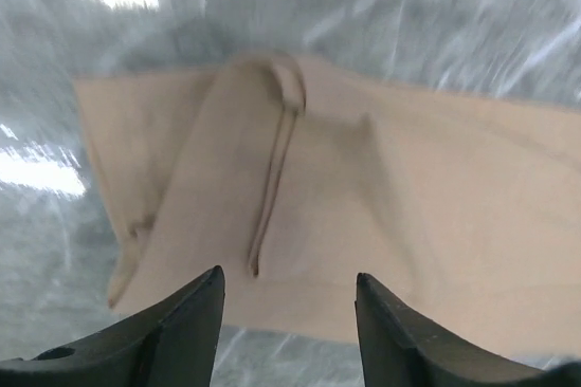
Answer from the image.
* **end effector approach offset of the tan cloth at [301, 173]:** 3.3 inches
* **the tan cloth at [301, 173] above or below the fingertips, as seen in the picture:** above
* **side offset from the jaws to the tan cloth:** right: 0.1 inches
